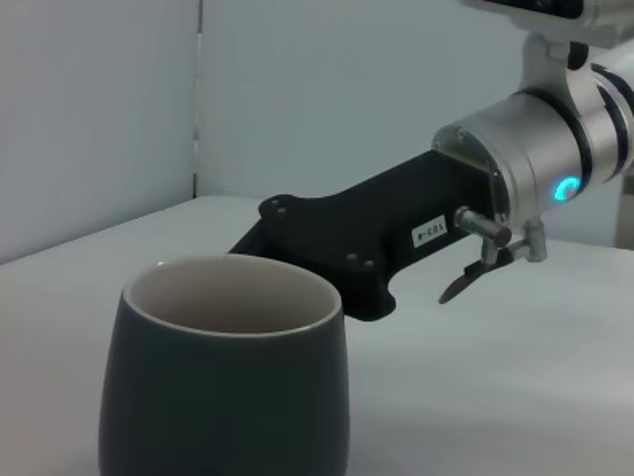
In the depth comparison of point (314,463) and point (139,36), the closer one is point (314,463).
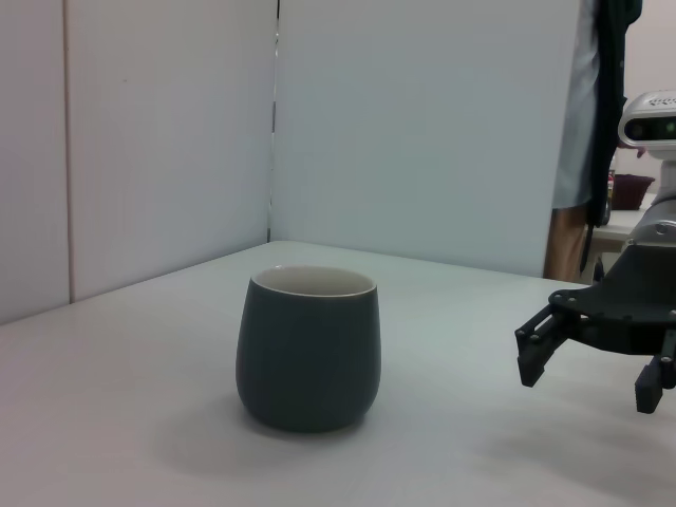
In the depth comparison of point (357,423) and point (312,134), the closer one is point (357,423).
